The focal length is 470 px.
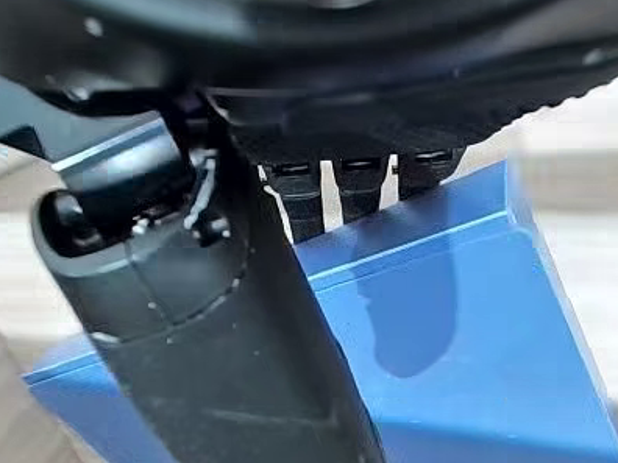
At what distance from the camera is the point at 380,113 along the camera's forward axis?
0.207 ft

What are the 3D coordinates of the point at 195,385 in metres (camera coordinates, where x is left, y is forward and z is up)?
(0.017, 0.069, -0.023)

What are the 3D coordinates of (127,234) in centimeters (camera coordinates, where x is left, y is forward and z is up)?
(2.4, 6.3, -0.1)

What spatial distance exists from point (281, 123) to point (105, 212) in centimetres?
2.6

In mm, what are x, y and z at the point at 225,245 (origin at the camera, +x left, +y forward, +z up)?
(11, 65, -2)

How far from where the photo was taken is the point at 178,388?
0.225ft

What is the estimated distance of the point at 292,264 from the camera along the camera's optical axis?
3.04 inches

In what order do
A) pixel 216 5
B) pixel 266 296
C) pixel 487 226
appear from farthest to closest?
pixel 487 226 → pixel 266 296 → pixel 216 5

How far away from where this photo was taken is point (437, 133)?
7.1 centimetres

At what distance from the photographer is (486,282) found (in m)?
0.12

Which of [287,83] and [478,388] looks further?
[478,388]

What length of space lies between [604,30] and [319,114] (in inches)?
1.24

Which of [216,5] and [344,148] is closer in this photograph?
[216,5]

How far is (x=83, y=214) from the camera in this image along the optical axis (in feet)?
0.21

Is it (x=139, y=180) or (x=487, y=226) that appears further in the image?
(x=487, y=226)

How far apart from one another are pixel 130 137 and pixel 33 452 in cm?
41.0

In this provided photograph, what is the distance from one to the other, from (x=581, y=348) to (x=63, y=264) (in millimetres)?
135

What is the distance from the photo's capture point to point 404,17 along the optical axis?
0.05 meters

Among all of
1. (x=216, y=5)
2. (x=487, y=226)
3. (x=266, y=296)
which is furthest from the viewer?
(x=487, y=226)

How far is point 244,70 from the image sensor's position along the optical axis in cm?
5.4

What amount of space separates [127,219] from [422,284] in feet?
0.29

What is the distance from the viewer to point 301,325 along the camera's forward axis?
0.247 feet
